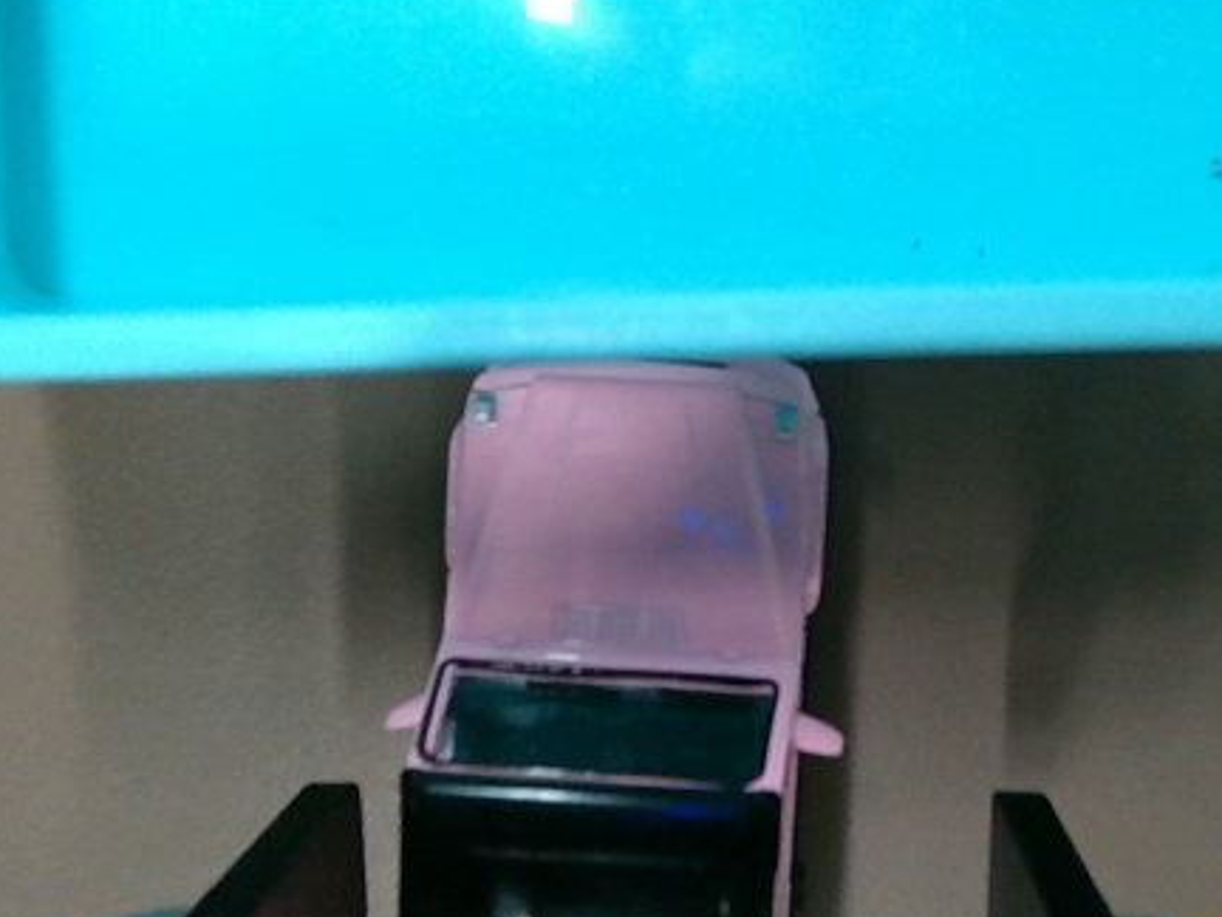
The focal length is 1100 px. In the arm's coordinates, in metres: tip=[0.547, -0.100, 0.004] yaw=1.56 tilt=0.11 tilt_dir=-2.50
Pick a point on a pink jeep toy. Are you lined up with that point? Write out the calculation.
Pink jeep toy: at (598, 788)
Spot straight below the gripper: (687, 816)
Offset right in the picture ≈ -0.005 m
Offset up in the picture ≈ 0.019 m
Picture right, in the arm's axes = (cos(yaw), sin(yaw)) = (cos(1.56), sin(1.56)) = (0.011, 1.000)
Picture up, in the arm's axes = (-sin(yaw), cos(yaw)) = (-1.000, 0.011)
Move = offset right · picture right + offset up · picture up = -0.005 · (0.011, 1.000) + 0.019 · (-1.000, 0.011) = (-0.019, -0.005) m
Target = tip + move = (0.547, -0.100) + (-0.019, -0.005) = (0.528, -0.105) m
Length of the move = √((-0.019)² + (-0.005)²) = 0.01965 m
Lined up (within 0.02 m)? 0.01965 < 0.02, so yes
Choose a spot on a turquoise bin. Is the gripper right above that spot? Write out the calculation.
Turquoise bin: at (360, 52)
Spot straight below the gripper: (687, 816)
Offset right in the picture ≈ -0.050 m
Offset up in the picture ≈ 0.116 m
Picture right, in the arm's axes = (cos(yaw), sin(yaw)) = (cos(1.56), sin(1.56)) = (0.011, 1.000)
Picture up, in the arm's axes = (-sin(yaw), cos(yaw)) = (-1.000, 0.011)
Move = offset right · picture right + offset up · picture up = -0.050 · (0.011, 1.000) + 0.116 · (-1.000, 0.011) = (-0.117, -0.049) m
Target = tip + move = (0.547, -0.100) + (-0.117, -0.049) = (0.430, -0.149) m
Length of the move = √((-0.117)² + (-0.049)²) = 0.127 m
Lined up (within 0.02 m)? 0.127 ≥ 0.02, so no
